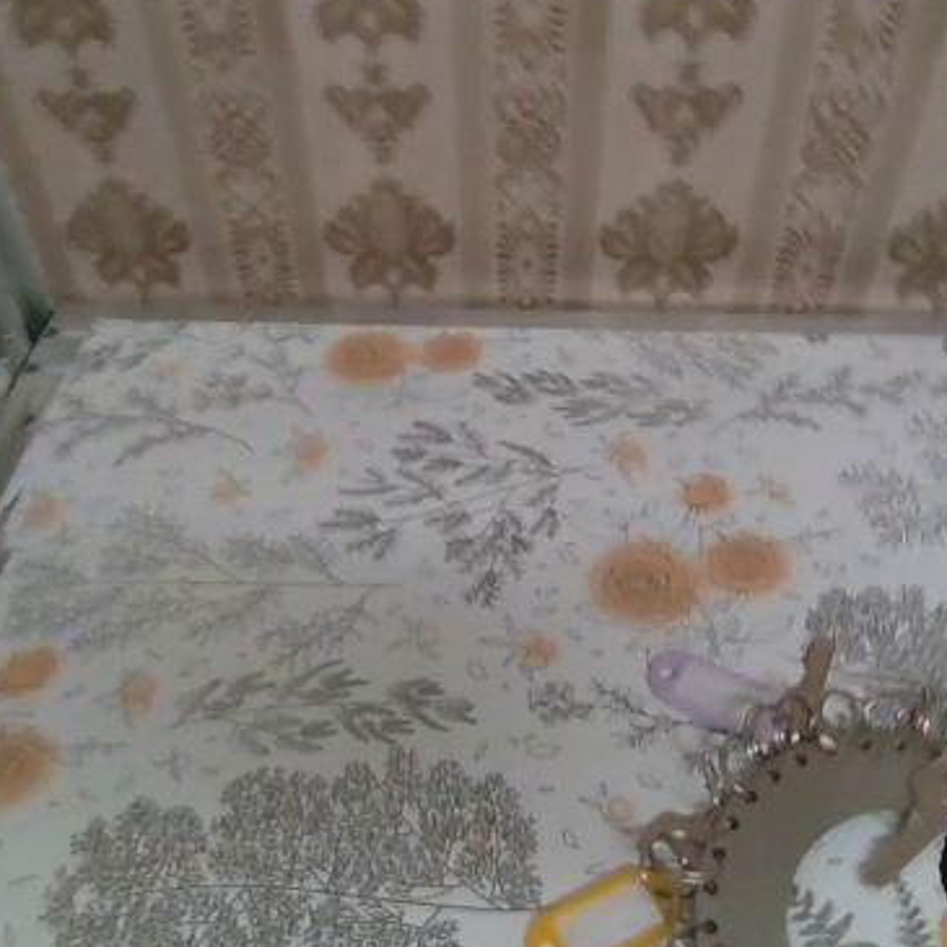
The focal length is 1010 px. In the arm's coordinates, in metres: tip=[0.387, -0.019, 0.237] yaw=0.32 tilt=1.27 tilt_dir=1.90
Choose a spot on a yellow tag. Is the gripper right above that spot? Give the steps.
Yellow tag: at (600, 922)
Where the gripper would land: below the picture
Error right in the picture: about 0.037 m
Error up in the picture: about 0.081 m
Picture right, in the arm's axes = (cos(yaw), sin(yaw)) = (cos(0.32), sin(0.32)) = (0.949, 0.315)
Picture up, in the arm's axes = (-sin(yaw), cos(yaw)) = (-0.315, 0.949)
Move = error right * picture right + error up * picture up = 0.037 * (0.949, 0.315) + 0.081 * (-0.315, 0.949) = (0.010, 0.089) m
New position = tip + move = (0.387, -0.019) + (0.010, 0.089) = (0.397, 0.070) m
Distance to move = sqrt(0.010^2 + 0.089^2) = 0.090 m
Lined up (within 0.02 m)? 0.090 >= 0.02, so no
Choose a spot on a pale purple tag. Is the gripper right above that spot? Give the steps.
Pale purple tag: at (714, 688)
Where the gripper would land: below the picture
Error right in the picture: about 0.086 m
Error up in the picture: about 0.158 m
Picture right, in the arm's axes = (cos(yaw), sin(yaw)) = (cos(0.32), sin(0.32)) = (0.949, 0.315)
Picture up, in the arm's axes = (-sin(yaw), cos(yaw)) = (-0.315, 0.949)
Move = error right * picture right + error up * picture up = 0.086 * (0.949, 0.315) + 0.158 * (-0.315, 0.949) = (0.032, 0.177) m
New position = tip + move = (0.387, -0.019) + (0.032, 0.177) = (0.419, 0.158) m
Distance to move = sqrt(0.032^2 + 0.177^2) = 0.180 m
Lined up (within 0.02 m)? 0.180 >= 0.02, so no
